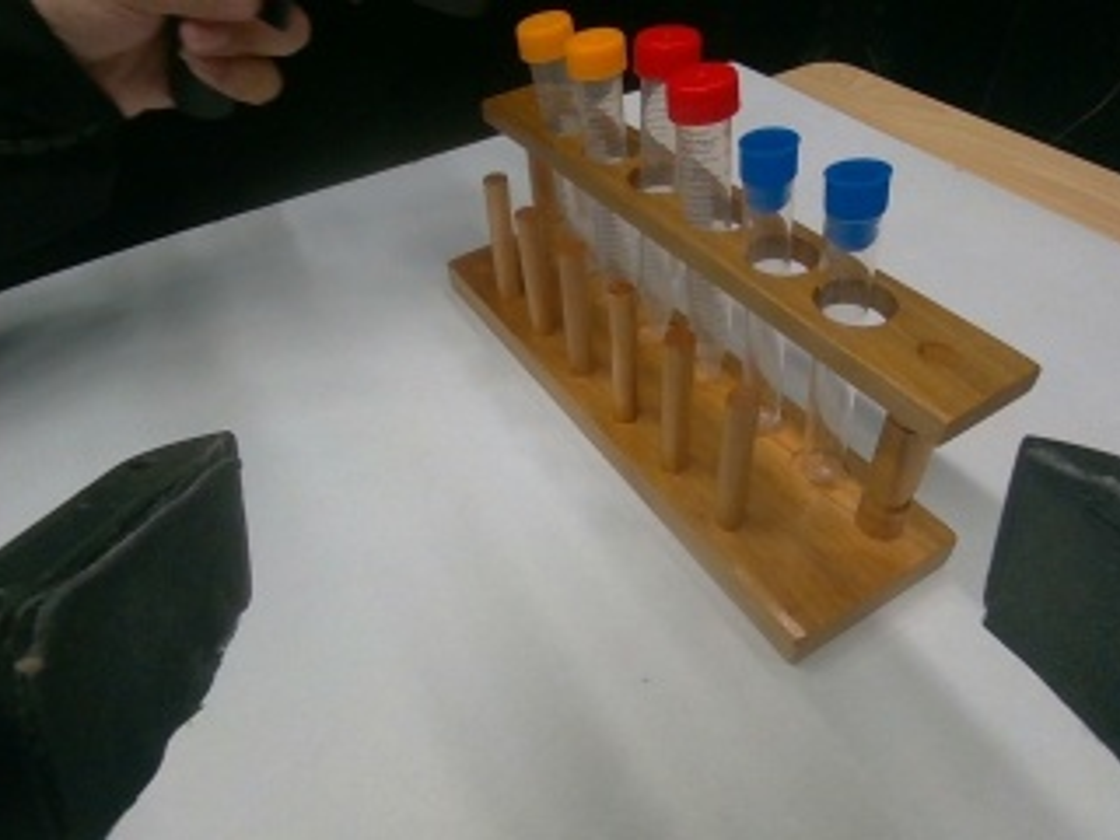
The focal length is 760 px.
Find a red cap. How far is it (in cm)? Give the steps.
Location: (705, 82)
Opposite edges: (666, 94), (736, 94)
Size in pixels = 736 − 666 = 70 px
Actual size ≈ 2.0 cm
Distance from the camera = focal length × actual size / size in pixels = 760 × 2.0 / 70 = 21.7 cm
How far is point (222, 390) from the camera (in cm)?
34.3
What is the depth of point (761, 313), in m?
0.224
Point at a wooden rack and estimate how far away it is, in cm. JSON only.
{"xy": [813, 551], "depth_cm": 23.8}
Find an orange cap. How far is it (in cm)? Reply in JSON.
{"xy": [537, 36], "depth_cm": 27.9}
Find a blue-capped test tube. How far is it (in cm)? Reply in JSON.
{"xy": [855, 204], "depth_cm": 19.2}
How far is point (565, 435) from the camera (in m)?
0.304
